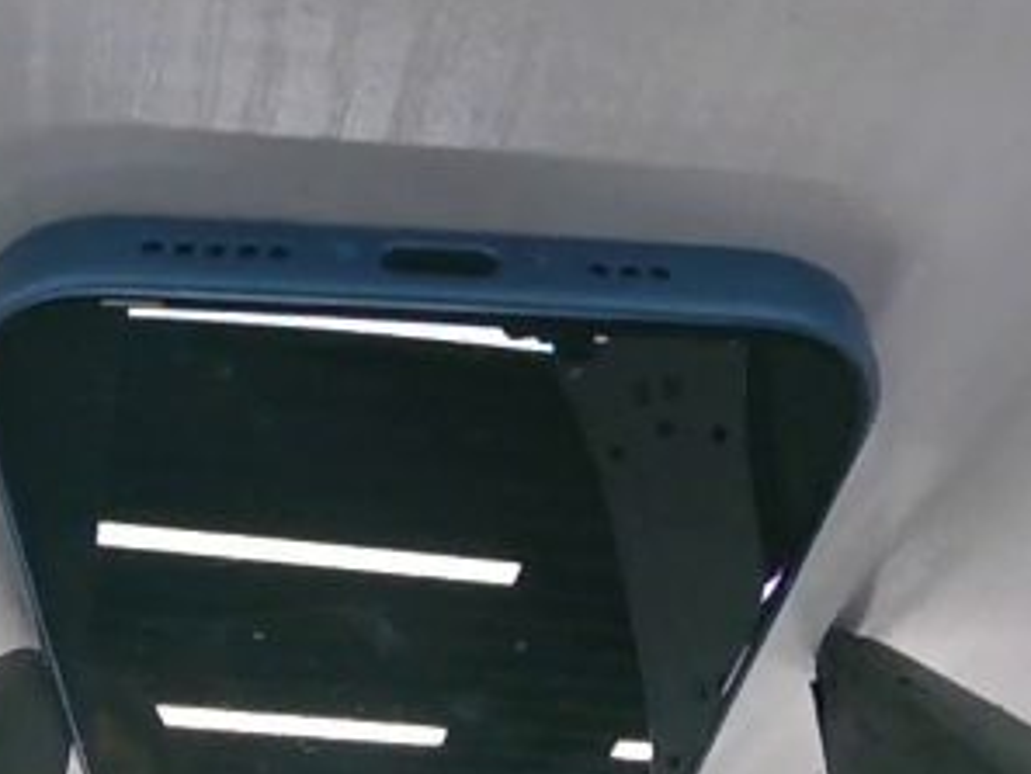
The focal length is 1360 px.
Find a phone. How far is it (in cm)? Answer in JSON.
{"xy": [414, 529], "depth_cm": 11.8}
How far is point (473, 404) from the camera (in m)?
0.105
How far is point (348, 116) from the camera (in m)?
0.091
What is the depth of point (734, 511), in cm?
11.7
